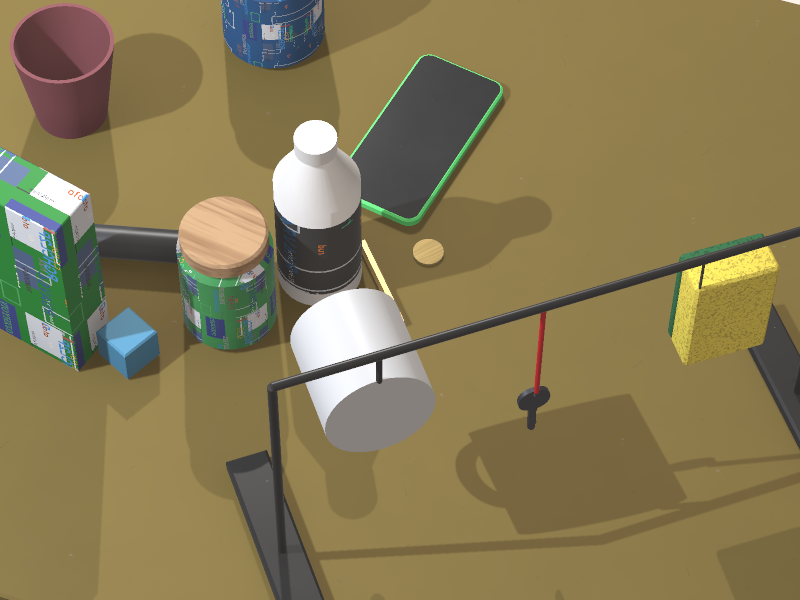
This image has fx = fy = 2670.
Query: Camera-wise, the cup @ (65, 67) or the sponge @ (723, 303), which is closer?
Result: sponge
Query: How far does the camera sit from the point at (374, 260) in m?
Result: 1.96
Query: How far does the point at (204, 69) lie from the point of view of this shot in m?
Result: 2.07
Query: What's the camera depth reading for the point at (161, 333) in m?
Result: 1.93
